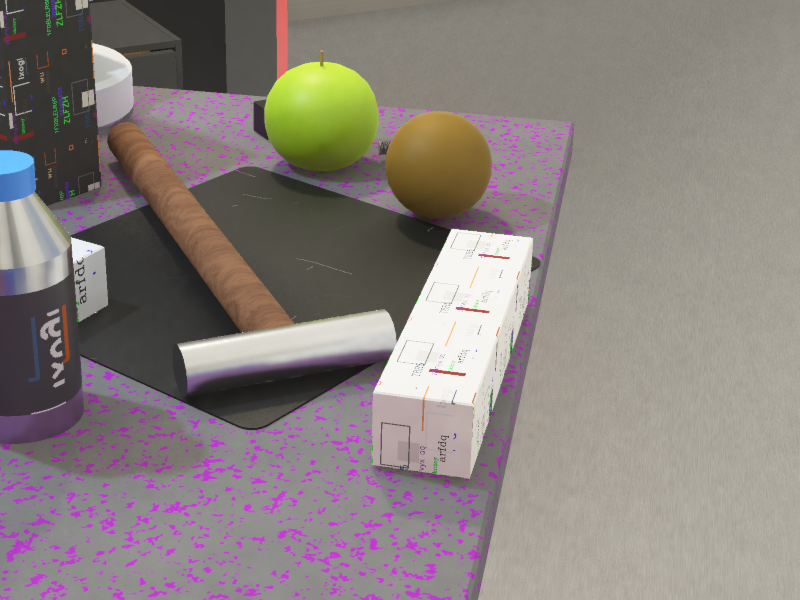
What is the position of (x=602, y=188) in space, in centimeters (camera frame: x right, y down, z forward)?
(41.4, -22.8, 313.5)

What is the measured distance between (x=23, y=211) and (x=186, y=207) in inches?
8.96

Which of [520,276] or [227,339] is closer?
[227,339]

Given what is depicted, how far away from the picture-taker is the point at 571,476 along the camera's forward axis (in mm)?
2155

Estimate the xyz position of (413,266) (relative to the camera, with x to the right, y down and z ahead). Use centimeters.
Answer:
(0.8, -2.0, 90.0)

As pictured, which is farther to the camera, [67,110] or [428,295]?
[67,110]

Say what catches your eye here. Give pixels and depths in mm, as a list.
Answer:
- box (452, 356): 718 mm

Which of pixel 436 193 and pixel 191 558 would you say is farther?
pixel 436 193

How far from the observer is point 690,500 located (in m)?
2.11

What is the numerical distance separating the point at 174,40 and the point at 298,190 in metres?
1.14

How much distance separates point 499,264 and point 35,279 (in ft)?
0.82

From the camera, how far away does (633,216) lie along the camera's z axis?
300.7 cm

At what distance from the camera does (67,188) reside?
0.98m

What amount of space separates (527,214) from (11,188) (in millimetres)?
394

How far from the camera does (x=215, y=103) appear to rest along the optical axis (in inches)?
45.48

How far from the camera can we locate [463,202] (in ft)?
3.08

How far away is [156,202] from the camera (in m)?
0.93

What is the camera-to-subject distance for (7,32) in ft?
2.97
